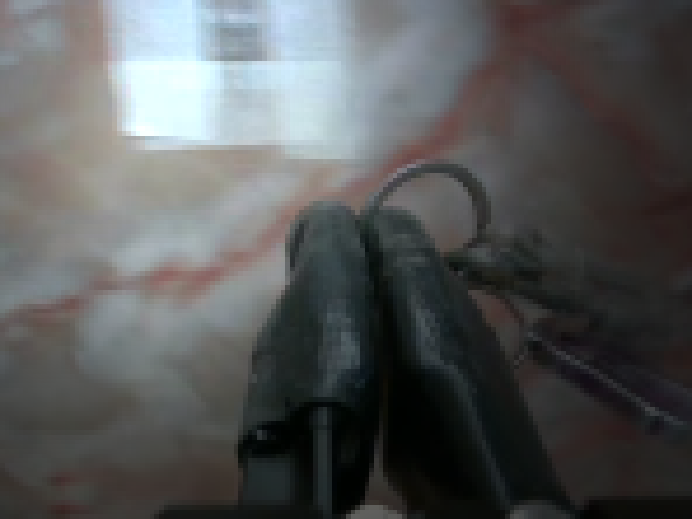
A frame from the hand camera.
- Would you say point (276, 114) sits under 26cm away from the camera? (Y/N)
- Y.
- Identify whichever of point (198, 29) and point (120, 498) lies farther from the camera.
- Point (120, 498).
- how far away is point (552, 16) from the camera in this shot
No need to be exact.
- 20cm.
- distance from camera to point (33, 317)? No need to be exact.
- 20cm.
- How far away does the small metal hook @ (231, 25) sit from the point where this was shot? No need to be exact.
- 17cm.
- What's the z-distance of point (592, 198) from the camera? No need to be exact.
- 24cm.
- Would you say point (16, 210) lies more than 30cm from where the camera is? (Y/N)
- N.
